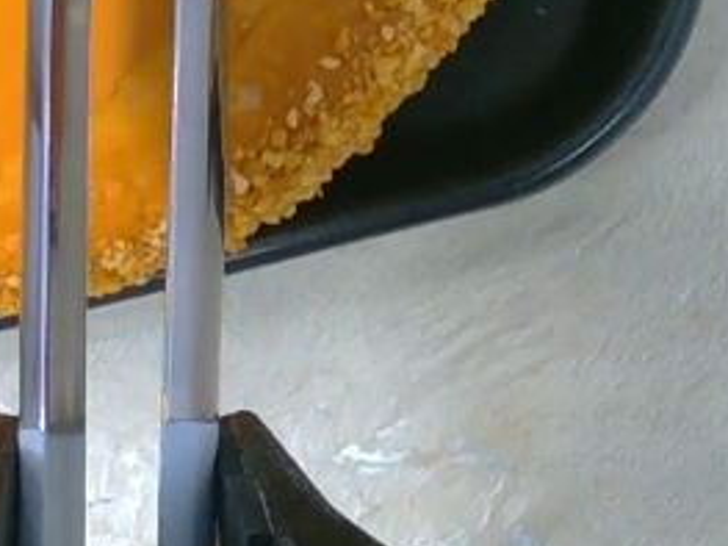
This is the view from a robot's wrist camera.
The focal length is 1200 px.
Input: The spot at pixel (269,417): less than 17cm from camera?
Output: nope
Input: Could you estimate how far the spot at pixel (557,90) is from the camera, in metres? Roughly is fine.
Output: 0.21m
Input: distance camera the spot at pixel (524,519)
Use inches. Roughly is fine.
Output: 8in
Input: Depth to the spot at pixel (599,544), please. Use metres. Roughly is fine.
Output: 0.21m
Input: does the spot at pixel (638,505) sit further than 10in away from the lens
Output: nope
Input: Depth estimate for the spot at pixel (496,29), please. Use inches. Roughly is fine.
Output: 8in
